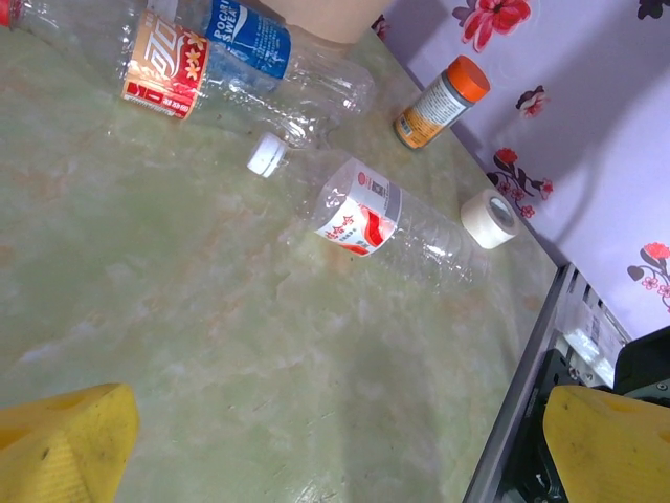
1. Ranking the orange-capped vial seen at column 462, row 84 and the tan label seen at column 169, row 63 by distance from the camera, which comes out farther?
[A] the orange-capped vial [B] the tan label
A
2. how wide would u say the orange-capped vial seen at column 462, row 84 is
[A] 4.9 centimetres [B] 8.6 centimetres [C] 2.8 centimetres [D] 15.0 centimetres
A
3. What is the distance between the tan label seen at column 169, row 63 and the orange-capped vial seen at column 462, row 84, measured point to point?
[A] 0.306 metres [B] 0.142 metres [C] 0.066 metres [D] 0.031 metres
A
